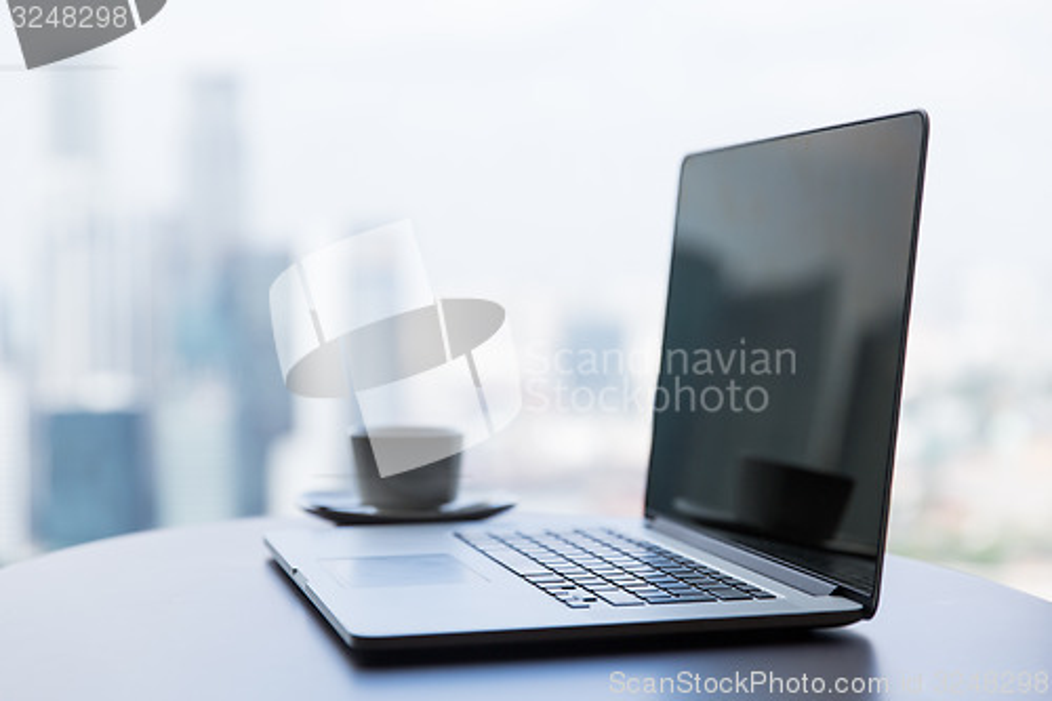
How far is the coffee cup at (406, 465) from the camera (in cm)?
110.7
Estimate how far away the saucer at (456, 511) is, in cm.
108.3
